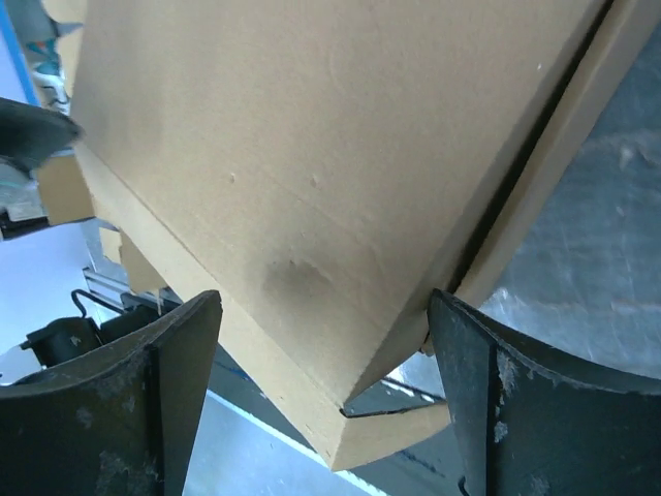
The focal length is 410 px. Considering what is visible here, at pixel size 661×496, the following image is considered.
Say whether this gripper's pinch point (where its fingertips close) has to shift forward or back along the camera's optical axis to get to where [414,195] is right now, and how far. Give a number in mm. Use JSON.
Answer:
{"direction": "back", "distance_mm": 25}

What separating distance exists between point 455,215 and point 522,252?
3.96 inches

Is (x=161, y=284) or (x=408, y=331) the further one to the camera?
(x=161, y=284)

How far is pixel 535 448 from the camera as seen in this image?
74 mm

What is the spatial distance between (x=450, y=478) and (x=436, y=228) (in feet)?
0.775

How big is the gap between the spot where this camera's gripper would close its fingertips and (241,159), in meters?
0.071

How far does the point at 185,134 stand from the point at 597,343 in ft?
0.733

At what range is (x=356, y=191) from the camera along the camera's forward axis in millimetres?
137

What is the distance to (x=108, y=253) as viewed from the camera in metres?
0.598

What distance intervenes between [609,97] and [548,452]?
142 mm

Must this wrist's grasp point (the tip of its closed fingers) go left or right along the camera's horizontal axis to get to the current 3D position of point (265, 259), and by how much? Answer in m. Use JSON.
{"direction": "left", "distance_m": 0.024}

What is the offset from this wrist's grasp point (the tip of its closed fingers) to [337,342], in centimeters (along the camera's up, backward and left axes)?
(-1.6, 0.0, -0.5)

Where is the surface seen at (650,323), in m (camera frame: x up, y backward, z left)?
(-0.032, -0.171, -0.138)

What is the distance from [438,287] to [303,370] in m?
0.065

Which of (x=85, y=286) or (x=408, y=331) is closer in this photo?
(x=408, y=331)

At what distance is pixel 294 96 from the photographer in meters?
0.152

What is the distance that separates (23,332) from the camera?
29.02 inches

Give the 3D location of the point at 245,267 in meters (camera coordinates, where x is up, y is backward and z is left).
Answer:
(-0.008, -0.180, 0.037)

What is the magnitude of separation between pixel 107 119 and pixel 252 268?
16.6 centimetres

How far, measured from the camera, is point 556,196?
180 millimetres

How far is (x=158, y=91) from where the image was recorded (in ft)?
0.706

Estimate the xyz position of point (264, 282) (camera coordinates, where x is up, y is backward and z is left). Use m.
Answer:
(-0.014, -0.173, 0.027)

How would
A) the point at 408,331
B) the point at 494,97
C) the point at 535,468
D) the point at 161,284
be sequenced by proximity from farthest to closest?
the point at 161,284, the point at 408,331, the point at 494,97, the point at 535,468

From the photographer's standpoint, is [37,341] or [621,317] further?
[37,341]

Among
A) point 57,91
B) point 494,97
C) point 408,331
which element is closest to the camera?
point 494,97

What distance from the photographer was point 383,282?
134 millimetres

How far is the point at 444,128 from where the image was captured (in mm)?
117
